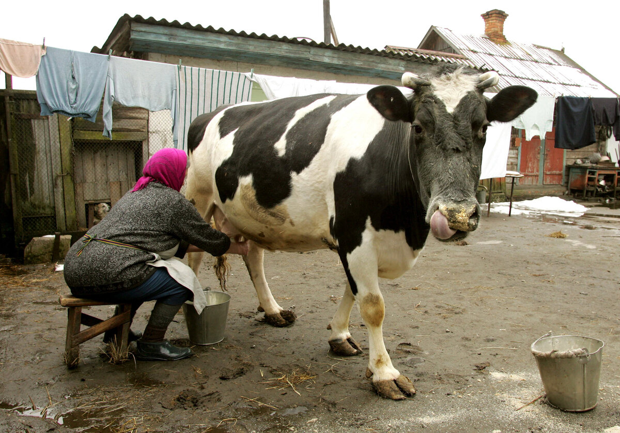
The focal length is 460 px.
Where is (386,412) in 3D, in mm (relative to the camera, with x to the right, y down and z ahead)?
(424, 1078, 2531)

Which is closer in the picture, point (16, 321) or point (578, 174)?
point (16, 321)

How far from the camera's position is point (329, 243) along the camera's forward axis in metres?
3.07

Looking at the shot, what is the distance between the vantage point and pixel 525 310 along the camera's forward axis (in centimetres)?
425

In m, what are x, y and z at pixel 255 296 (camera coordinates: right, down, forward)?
(-0.57, 0.84, 4.81)

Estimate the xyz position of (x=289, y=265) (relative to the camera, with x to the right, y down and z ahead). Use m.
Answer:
(-0.28, 0.66, 6.20)

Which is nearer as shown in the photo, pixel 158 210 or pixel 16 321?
pixel 158 210

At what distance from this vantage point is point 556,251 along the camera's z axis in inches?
272

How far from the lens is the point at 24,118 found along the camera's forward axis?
671 centimetres

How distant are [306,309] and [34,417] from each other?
7.86ft

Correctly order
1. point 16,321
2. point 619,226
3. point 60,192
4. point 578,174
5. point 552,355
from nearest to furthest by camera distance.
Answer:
1. point 552,355
2. point 16,321
3. point 60,192
4. point 619,226
5. point 578,174

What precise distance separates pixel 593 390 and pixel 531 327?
54.3 inches

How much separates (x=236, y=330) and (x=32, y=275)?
131 inches

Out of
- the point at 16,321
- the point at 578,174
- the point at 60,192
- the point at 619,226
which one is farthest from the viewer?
the point at 578,174

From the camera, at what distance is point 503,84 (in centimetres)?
1441

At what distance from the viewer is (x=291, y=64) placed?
29.3 feet

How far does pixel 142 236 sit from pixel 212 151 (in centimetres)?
115

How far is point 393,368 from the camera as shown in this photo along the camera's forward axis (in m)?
2.79

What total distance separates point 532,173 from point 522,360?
43.5 ft

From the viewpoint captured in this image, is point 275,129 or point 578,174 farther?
point 578,174

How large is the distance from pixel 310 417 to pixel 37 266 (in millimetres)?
5109

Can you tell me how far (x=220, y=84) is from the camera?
6594 mm

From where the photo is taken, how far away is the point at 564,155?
15445mm
